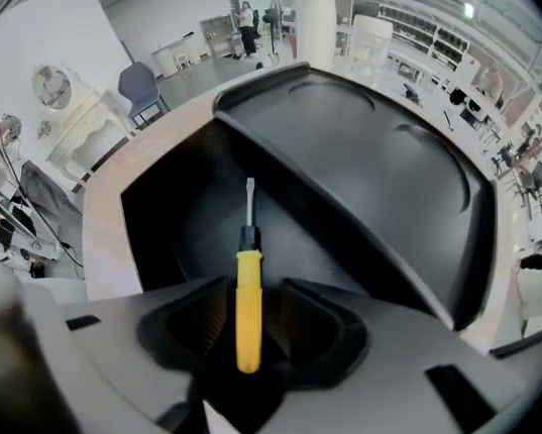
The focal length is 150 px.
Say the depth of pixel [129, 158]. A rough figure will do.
23 centimeters.

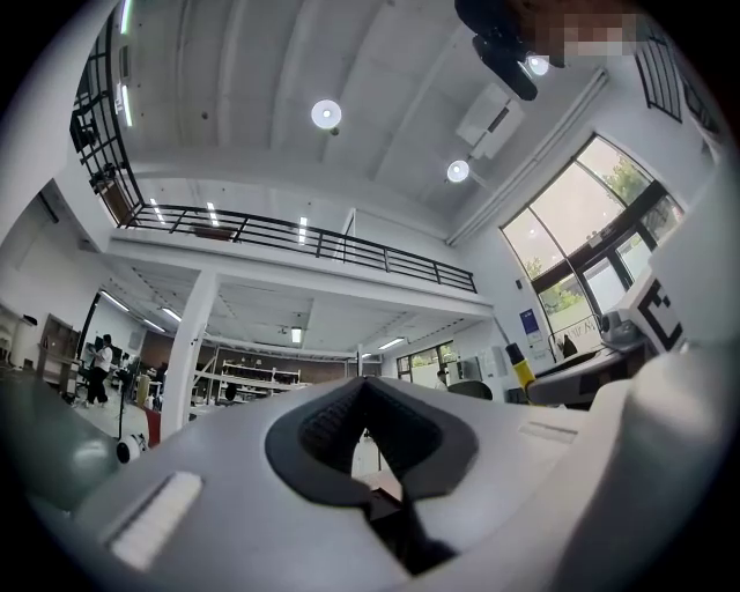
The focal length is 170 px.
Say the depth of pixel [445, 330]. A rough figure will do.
480 centimeters.

